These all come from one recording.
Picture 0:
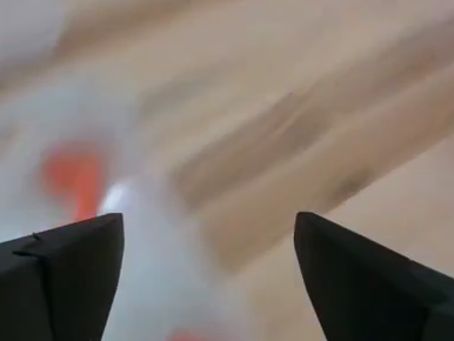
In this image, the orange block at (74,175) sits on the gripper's left.
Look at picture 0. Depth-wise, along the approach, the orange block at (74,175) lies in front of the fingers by 0.134 m.
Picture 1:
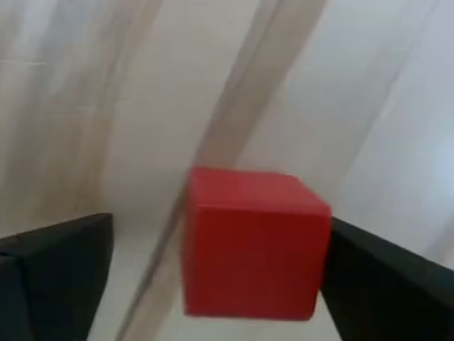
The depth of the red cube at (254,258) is 0.092 m.
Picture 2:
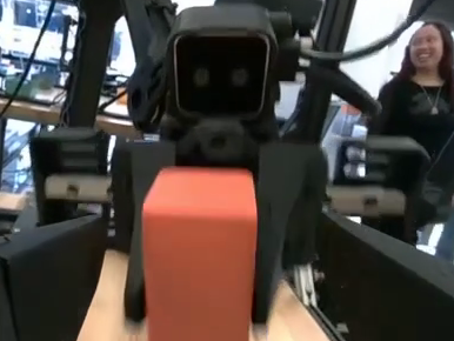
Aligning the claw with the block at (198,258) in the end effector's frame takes 0.004 m left and 0.004 m down.
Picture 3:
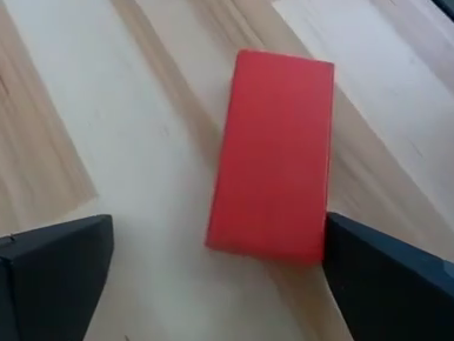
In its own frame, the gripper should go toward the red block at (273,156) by 0.016 m right and 0.022 m up.
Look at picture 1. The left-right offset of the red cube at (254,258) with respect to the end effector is 0.009 m right.
